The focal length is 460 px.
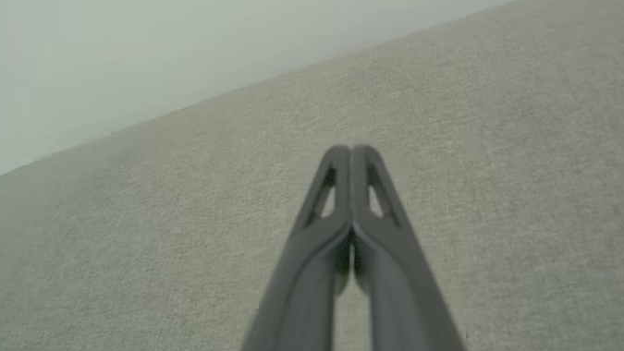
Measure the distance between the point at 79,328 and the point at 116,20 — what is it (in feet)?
1.791

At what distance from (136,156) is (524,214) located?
1.334 ft

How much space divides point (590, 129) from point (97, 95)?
812mm

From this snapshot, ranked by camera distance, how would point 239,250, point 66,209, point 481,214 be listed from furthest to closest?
1. point 66,209
2. point 239,250
3. point 481,214

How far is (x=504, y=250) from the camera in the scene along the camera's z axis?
0.760ft

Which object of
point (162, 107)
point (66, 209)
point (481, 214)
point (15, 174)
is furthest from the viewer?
point (162, 107)

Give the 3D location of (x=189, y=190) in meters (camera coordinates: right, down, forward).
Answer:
(-0.105, 0.012, 0.396)

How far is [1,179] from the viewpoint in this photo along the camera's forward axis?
0.702m

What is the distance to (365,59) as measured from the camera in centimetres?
46.1

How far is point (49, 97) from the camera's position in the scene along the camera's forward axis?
0.859 metres

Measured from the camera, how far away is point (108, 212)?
1.405ft

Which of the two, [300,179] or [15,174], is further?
[15,174]

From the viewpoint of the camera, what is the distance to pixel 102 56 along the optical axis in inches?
30.40

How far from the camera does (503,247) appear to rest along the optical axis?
0.764 feet

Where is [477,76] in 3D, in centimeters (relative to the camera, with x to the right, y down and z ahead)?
(13.1, -7.9, 34.4)

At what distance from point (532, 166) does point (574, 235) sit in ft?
0.169

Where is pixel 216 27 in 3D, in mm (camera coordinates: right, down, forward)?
(-149, -234, 698)

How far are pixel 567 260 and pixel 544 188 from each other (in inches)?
1.81

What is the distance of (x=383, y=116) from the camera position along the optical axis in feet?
1.168

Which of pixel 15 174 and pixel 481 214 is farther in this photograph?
pixel 15 174

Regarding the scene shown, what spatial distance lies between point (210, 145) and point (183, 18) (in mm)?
346

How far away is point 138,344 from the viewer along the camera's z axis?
0.978 ft

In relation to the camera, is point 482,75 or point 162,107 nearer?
point 482,75
